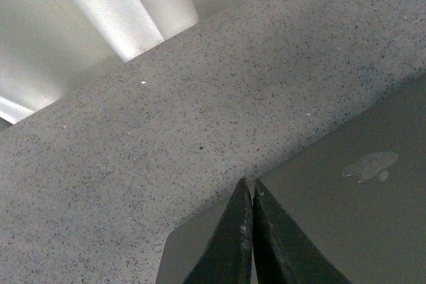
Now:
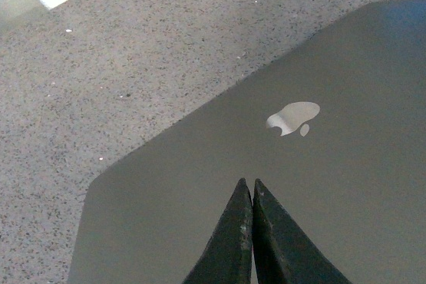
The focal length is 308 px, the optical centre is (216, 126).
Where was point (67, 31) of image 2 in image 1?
[143, 82]
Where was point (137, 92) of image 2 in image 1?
[209, 145]
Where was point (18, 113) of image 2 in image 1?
[99, 161]
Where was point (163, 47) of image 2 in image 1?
[233, 101]
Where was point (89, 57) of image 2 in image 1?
[163, 108]
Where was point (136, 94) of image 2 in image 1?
[208, 148]
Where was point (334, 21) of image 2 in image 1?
[406, 79]
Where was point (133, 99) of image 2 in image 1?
[206, 152]
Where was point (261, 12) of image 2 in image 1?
[329, 69]
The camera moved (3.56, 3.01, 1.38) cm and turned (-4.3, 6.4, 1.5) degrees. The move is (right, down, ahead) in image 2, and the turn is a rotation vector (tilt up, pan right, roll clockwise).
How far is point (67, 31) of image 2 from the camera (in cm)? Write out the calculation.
In image 1: (143, 82)
Lens distortion: small
With the camera's turn undone = (143, 82) rotated by (4.3, -6.4, -1.5) degrees = (103, 59)
Parallax in x = 103 - 67 = 36 px
Pixels from centre = 103 - 216 = -113 px
Depth = (focal length × move right - pixels from centre × move ahead) / parallax = (308 × 3.56 - (-113) × 1.38) / 36 = (1096.48 - (-155.94)) / 36 = 1252.42 / 36 = 34.8 cm
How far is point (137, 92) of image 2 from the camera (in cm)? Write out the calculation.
In image 1: (209, 145)
Lens distortion: small
With the camera's turn undone = (209, 145) rotated by (4.3, -6.4, -1.5) degrees = (175, 123)
Parallax in x = 175 - 137 = 38 px
Pixels from centre = 175 - 216 = -41 px
Depth = (focal length × move right - pixels from centre × move ahead) / parallax = (308 × 3.56 - (-41) × 1.38) / 38 = (1096.48 - (-56.58)) / 38 = 1153.06 / 38 = 30.3 cm
